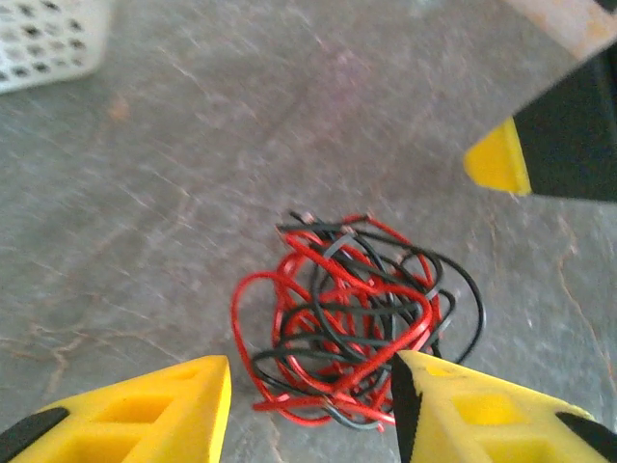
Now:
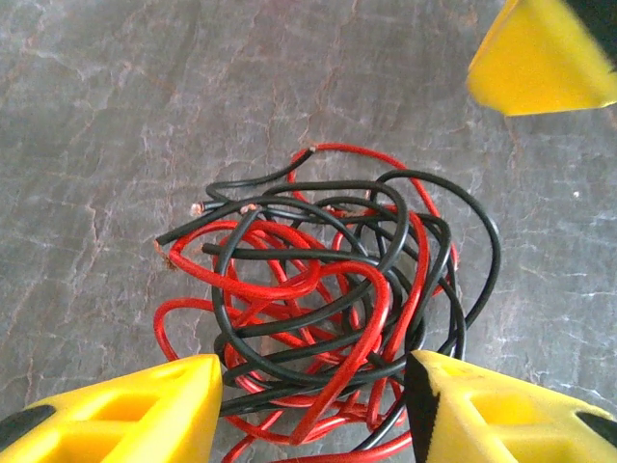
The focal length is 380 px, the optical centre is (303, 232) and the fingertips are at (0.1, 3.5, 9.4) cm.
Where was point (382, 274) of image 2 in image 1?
[425, 298]
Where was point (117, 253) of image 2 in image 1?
[194, 231]
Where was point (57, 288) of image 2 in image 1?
[141, 240]
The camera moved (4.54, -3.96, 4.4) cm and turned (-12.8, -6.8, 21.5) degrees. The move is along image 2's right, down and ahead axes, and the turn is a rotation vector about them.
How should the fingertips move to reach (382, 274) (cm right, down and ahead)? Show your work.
In image 1: (425, 298)
Lens distortion: small
With the camera's turn undone = (425, 298) rotated by (12.8, 6.8, -21.5) degrees = (477, 155)
Parallax in y = 155 − 274 = -119 px
Pixels from centre = 155 − 232 = -77 px
Depth = (focal length × move down − pixels from centre × move ahead) / parallax = (380 × (-3.96) − (-77) × 4.4) / (-119) = (-1504.8 − (-338.8)) / (-119) = -1166 / (-119) = 9.8 cm
Right of the camera = (x − centre x) × depth / focal length = (382 − 303) × 9.8 / 380 = 2.0 cm
Down from the camera = (y − centre y) × depth / focal length = (274 − 232) × 9.8 / 380 = 1.1 cm
From the fingertips = (right, down, depth) − fingertips = (2.0, 1.1, 9.8) − (0.1, 3.5, 9.4) = (1.9, -2.4, 0.4) cm
Between the fingers? no
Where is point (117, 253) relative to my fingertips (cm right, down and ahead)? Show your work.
In image 1: (194, 231)
Lens distortion: small
With the camera's turn undone = (194, 231) rotated by (12.8, 6.8, -21.5) degrees = (231, 180)
Parallax in x = 231 − 117 = 114 px
Pixels from centre = 231 − 303 = -72 px
Depth = (focal length × move right − pixels from centre × move ahead) / parallax = (380 × 4.54 − (-72) × 4.4) / 114 = (1725.2 − (-316.8)) / 114 = 2042 / 114 = 17.9 cm
Right of the camera = (x − centre x) × depth / focal length = (117 − 303) × 17.9 / 380 = -8.8 cm
Down from the camera = (y − centre y) × depth / focal length = (253 − 232) × 17.9 / 380 = 1.0 cm
From the fingertips = (right, down, depth) − fingertips = (-8.8, 1.0, 17.9) − (0.1, 3.5, 9.4) = (-8.9, -2.5, 8.5) cm
Between the fingers? no
